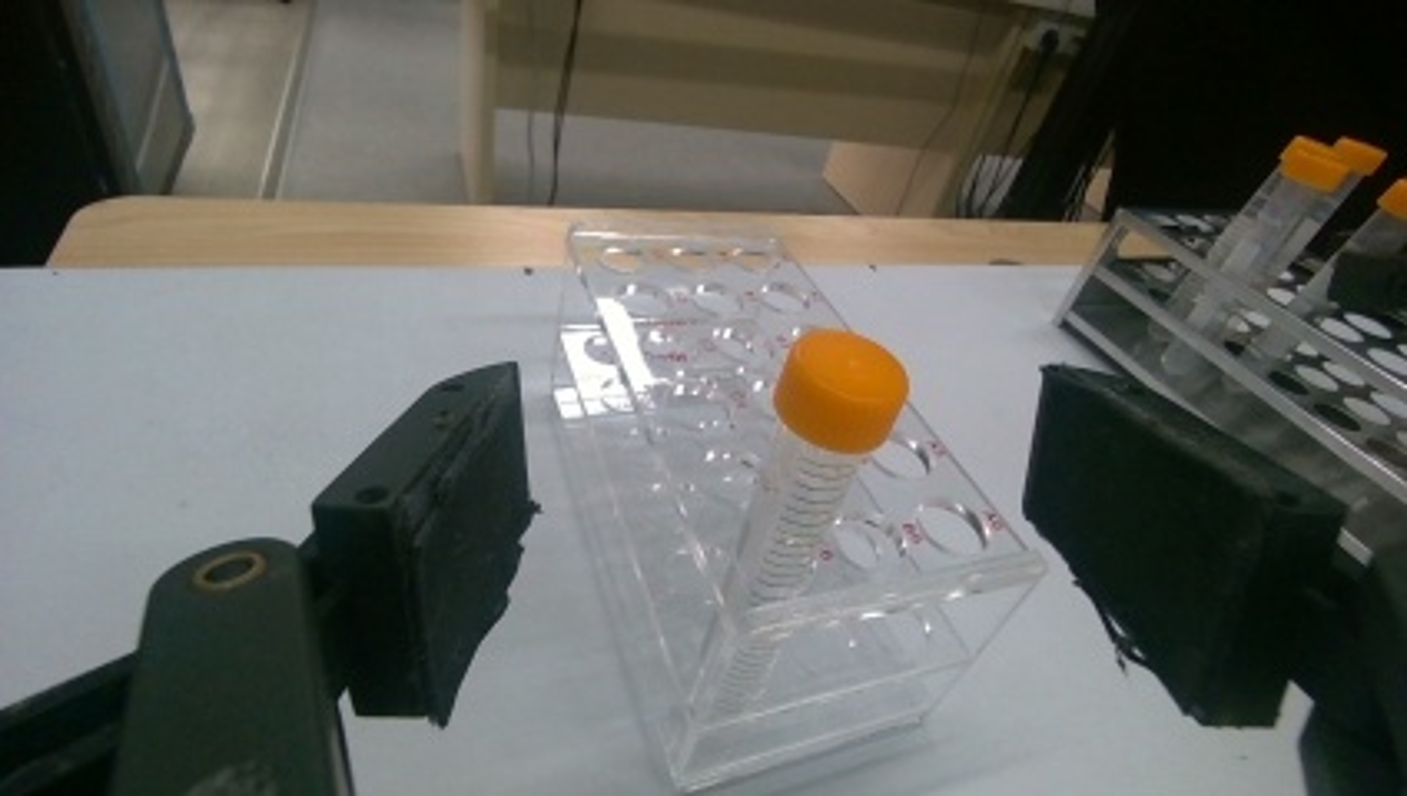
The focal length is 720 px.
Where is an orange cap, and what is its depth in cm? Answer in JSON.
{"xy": [841, 386], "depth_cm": 11.5}
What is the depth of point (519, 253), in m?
0.396
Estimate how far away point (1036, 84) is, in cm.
169.3
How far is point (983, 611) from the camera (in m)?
0.172
